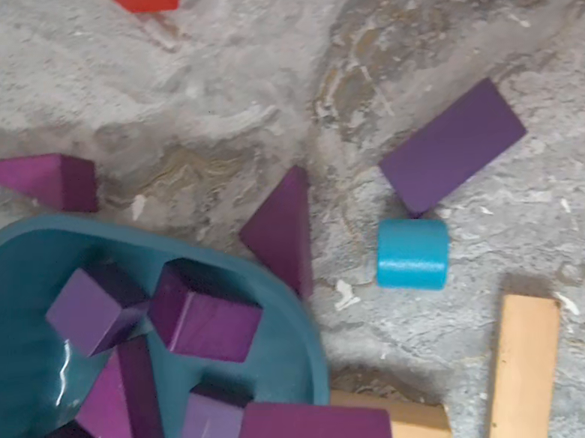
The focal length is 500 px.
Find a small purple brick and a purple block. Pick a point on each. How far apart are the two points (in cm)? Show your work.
Small purple brick: at (205, 324), depth ≈ 23.9 cm
Purple block: at (466, 137), depth ≈ 22.4 cm
Gap in the image plane ≈ 14.3 cm
Depth gap = 23.9 − 22.4 = 1.5 cm
Distance = √(gap in the image plane² + depth gap²) = √(14.3² + 1.5²) = 14.4 cm
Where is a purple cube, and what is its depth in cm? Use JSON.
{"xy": [100, 302], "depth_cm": 24.0}
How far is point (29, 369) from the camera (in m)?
0.256
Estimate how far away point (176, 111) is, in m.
0.264
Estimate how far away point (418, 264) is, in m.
0.216
